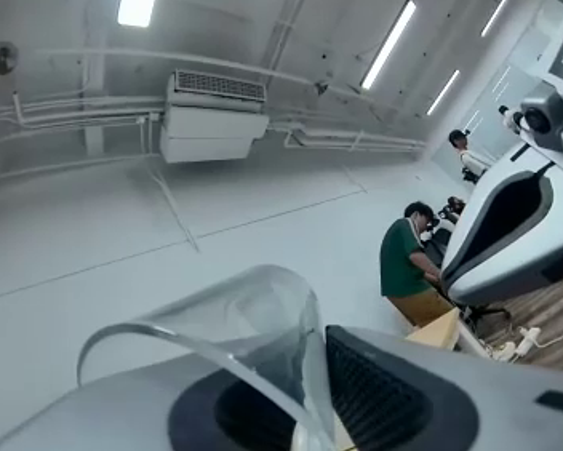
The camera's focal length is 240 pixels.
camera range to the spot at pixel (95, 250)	1481 mm
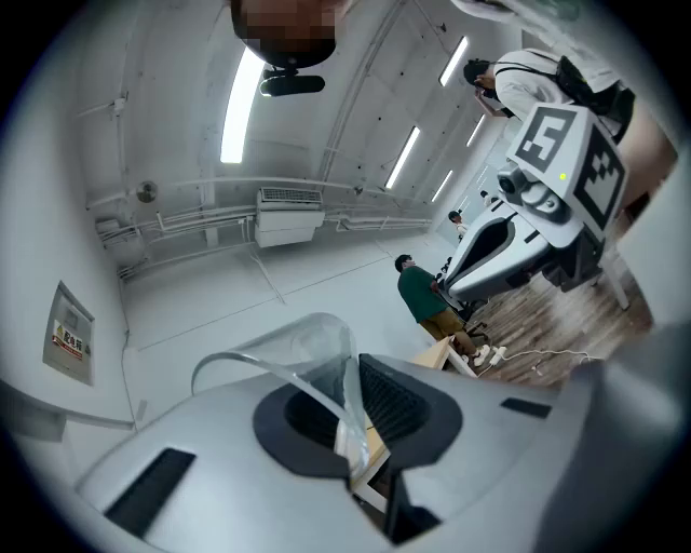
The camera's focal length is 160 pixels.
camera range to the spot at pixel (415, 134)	2160 mm
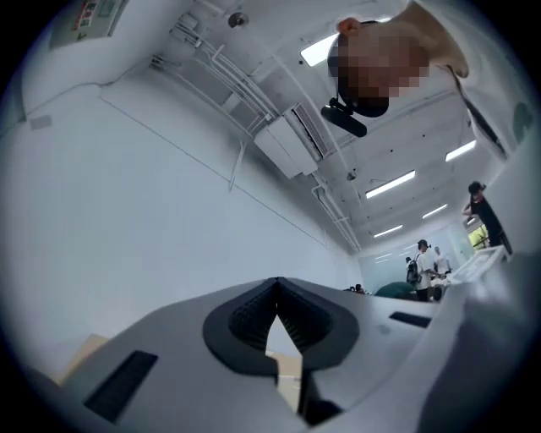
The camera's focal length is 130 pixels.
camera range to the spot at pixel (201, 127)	1164 mm
